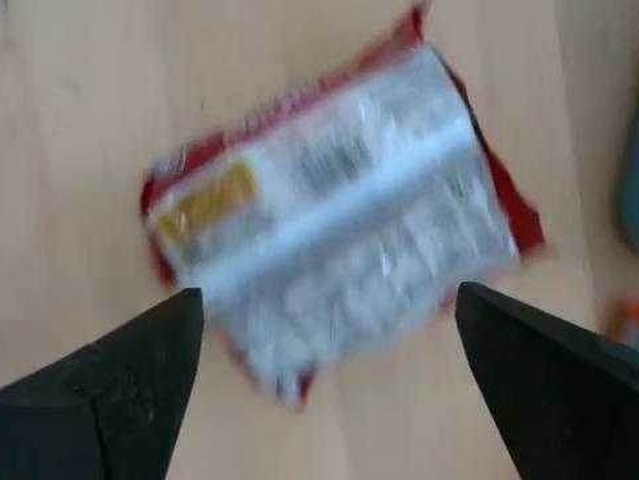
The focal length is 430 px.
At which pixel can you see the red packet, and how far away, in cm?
(341, 212), 14.7 cm

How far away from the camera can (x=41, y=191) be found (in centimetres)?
14.5

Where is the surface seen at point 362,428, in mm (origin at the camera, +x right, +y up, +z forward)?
(18, -80, 185)

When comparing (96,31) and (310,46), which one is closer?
(96,31)

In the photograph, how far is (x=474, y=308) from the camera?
99 mm

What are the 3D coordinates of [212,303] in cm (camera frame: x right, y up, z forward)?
(-3.5, -2.0, 13.8)

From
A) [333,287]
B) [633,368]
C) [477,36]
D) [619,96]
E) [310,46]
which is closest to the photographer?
[633,368]

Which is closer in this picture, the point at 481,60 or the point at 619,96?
the point at 481,60

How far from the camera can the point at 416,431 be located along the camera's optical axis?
0.193 m

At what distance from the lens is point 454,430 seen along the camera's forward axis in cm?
19.9

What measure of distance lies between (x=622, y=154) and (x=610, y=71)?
1.67 inches

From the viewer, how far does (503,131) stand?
0.209m

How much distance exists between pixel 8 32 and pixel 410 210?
15.5cm

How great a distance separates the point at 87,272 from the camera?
0.150 metres

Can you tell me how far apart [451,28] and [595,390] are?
17.9cm

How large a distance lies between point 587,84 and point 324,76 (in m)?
0.140

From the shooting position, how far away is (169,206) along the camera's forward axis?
0.136m

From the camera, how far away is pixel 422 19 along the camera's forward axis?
0.640ft
